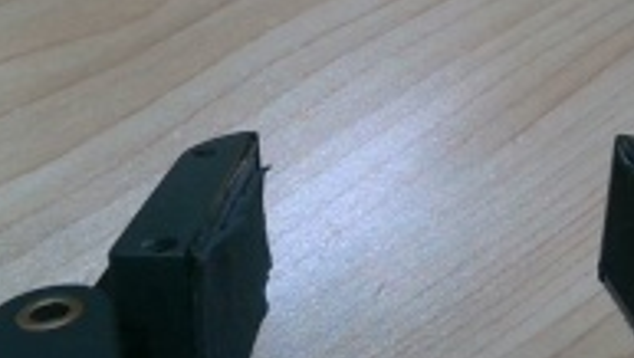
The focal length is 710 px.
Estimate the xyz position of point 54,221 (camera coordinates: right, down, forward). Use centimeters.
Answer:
(-4.9, 0.8, 13.8)

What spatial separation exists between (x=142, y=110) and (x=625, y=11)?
127 millimetres

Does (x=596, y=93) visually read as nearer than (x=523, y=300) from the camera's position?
No

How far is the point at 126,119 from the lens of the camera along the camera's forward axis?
150 mm

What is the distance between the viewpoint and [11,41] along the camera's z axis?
0.509 feet

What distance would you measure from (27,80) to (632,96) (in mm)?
138

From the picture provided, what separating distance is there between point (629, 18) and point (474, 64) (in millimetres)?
50

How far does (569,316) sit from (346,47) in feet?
0.26

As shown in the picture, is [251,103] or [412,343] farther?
[251,103]

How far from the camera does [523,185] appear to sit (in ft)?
0.51

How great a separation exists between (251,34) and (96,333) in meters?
0.10

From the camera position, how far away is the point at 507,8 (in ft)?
0.59

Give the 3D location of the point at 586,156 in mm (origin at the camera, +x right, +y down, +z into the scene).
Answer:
(63, -5, 161)

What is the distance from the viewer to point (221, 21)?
0.17 meters

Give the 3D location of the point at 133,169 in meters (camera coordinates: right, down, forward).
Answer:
(-0.036, -0.002, 0.145)

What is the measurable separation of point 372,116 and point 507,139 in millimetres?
32

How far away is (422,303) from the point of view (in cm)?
13.9

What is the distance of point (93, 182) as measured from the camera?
143 mm

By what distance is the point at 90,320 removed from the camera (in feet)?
0.24

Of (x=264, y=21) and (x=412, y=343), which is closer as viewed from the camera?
(x=412, y=343)

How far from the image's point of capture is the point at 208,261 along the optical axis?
0.261 feet
